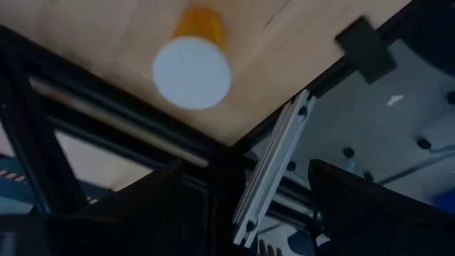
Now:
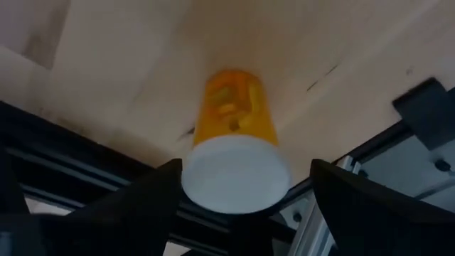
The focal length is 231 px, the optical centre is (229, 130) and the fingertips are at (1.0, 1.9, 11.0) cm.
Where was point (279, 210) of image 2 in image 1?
[251, 147]
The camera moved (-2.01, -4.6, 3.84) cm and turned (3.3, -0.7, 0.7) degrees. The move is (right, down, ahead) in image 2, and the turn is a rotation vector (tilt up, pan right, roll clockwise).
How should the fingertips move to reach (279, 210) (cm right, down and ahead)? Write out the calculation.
Same point in image 1: (251, 147)
Lens distortion: small
With the camera's turn undone = (251, 147) rotated by (-3.3, 0.7, -0.7) degrees = (254, 160)
Parallax in y = 160 - 210 = -50 px
Pixels from centre = 160 - 130 = 30 px
Depth = (focal length * move down - pixels from centre * move ahead) / parallax = (231 * (-4.6) - 30 * 3.84) / (-50) = (-1062.6 - 115.2) / (-50) = -1177.8 / (-50) = 23.6 cm
Right of the camera = (x - centre x) * depth / focal length = (279 - 229) * 23.6 / 231 = 5.1 cm
Down from the camera = (y - centre y) * depth / focal length = (210 - 130) * 23.6 / 231 = 8.2 cm
From the fingertips = (right, down, depth) - fingertips = (5.1, 8.2, 23.6) - (1.0, 1.9, 11.0) = (4.1, 6.3, 12.6) cm
Between the fingers? no
